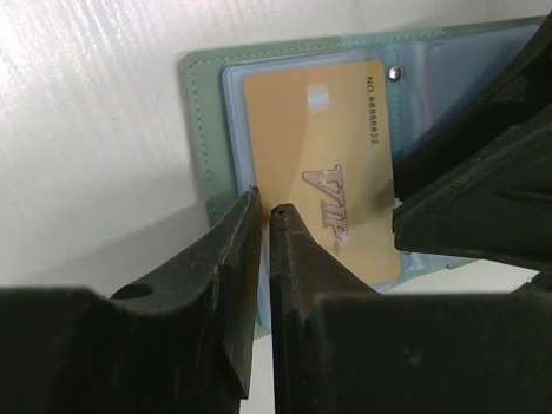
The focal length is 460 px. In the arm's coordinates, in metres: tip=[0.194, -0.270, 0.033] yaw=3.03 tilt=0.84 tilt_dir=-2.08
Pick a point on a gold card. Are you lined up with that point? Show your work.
Gold card: pixel (319, 118)
Where the gripper would land if lowered straight down: (252, 207)
Gap right in the picture ≈ 0.025 m
Gap up in the picture ≈ 0.030 m
Picture right, in the arm's axes = (cos(yaw), sin(yaw)) = (cos(3.03), sin(3.03)) = (-0.994, 0.111)
Picture up, in the arm's axes = (-sin(yaw), cos(yaw)) = (-0.111, -0.994)
Move = gap right × picture right + gap up × picture up = 0.025 × (-0.994, 0.111) + 0.030 × (-0.111, -0.994) = (-0.028, -0.027) m
Goal = tip + move = (0.194, -0.270) + (-0.028, -0.027) = (0.166, -0.297) m
Length of the move = √((-0.028)² + (-0.027)²) = 0.039 m
Lined up (within 0.02 m)? 0.039 ≥ 0.02, so no
